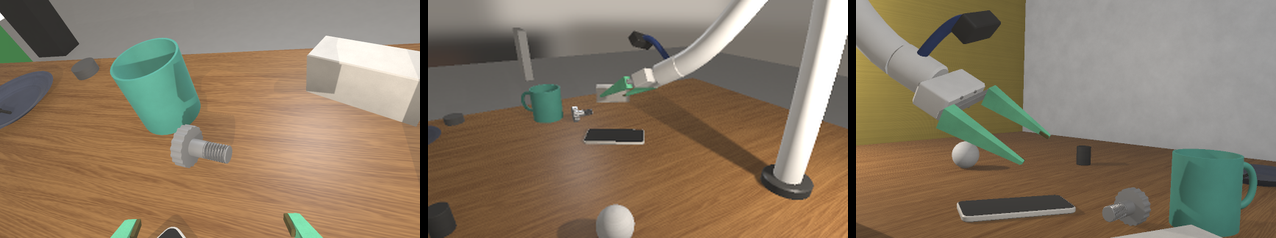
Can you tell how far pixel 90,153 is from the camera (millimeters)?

352 mm from the camera.

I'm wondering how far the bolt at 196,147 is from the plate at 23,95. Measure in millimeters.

roughly 464 mm

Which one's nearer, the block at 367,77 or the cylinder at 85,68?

The block is nearer the lens.

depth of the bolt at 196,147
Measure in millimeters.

It's 267 mm away.

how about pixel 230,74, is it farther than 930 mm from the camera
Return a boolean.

False

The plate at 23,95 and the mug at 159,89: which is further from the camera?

The plate sits farther back.

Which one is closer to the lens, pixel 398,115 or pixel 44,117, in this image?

Pixel 398,115, it seems.

